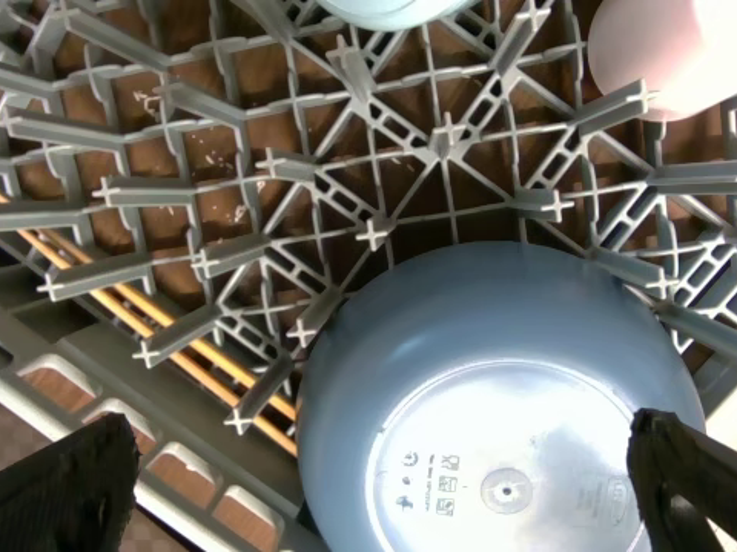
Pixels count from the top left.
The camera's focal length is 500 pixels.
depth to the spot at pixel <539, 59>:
26.2 centimetres
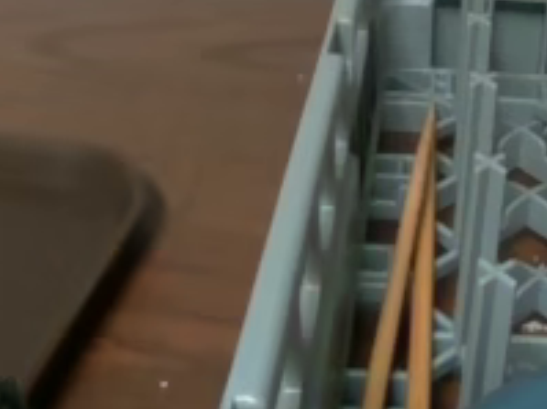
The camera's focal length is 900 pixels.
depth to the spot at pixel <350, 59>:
34.7 centimetres
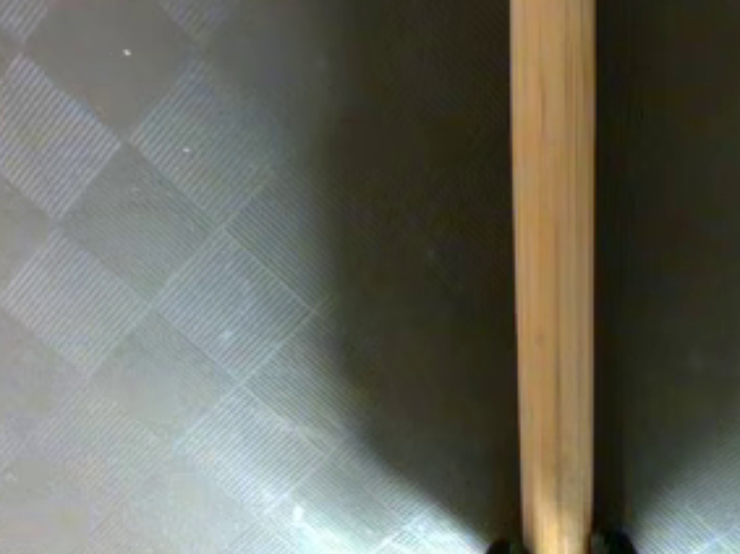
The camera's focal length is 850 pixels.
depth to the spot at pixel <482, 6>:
7.9 centimetres
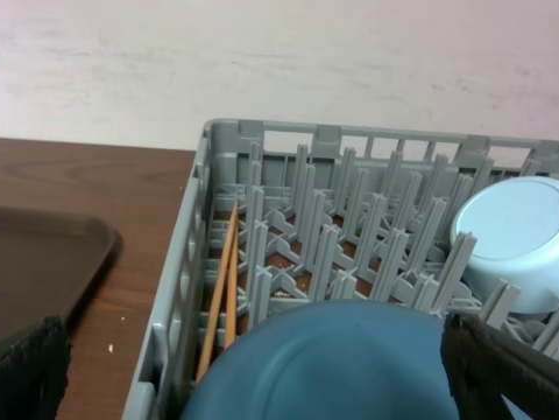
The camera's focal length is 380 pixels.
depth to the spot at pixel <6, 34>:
49.4 centimetres
